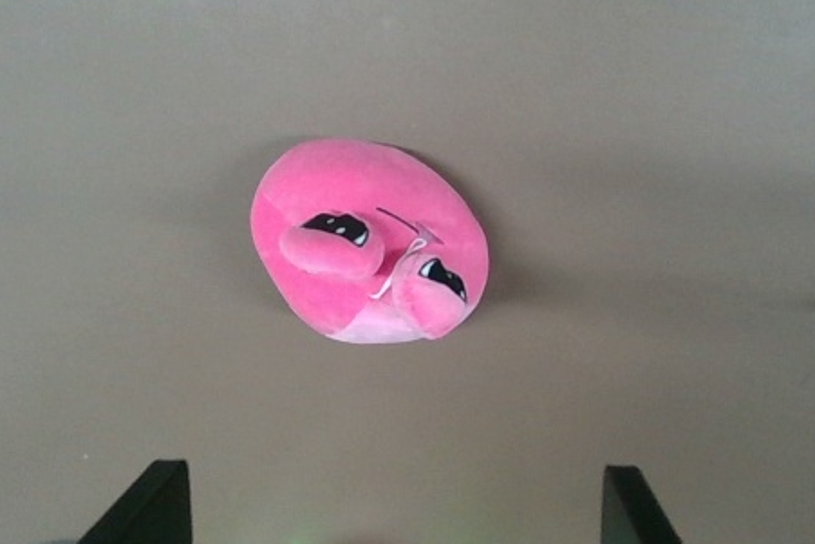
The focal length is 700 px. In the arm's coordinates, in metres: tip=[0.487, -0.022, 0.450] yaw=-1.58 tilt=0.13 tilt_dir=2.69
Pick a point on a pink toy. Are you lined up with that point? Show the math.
Pink toy: pixel (369, 244)
Going straight down, the gripper lands at: (454, 230)
Error right in the picture ≈ -0.048 m
Error up in the picture ≈ 0.007 m
Picture right, in the arm's axes = (cos(yaw), sin(yaw)) = (cos(-1.58), sin(-1.58)) = (-0.009, -1.000)
Picture up, in the arm's axes = (-sin(yaw), cos(yaw)) = (1.000, -0.009)
Move = error right × picture right + error up × picture up = -0.048 × (-0.009, -1.000) + 0.007 × (1.000, -0.009) = (0.007, 0.048) m
Target = tip + move = (0.487, -0.022) + (0.007, 0.048) = (0.494, 0.026) m
Length of the move = √(0.007² + 0.048²) = 0.049 m
Lined up (within 0.02 m)? 0.049 ≥ 0.02, so no
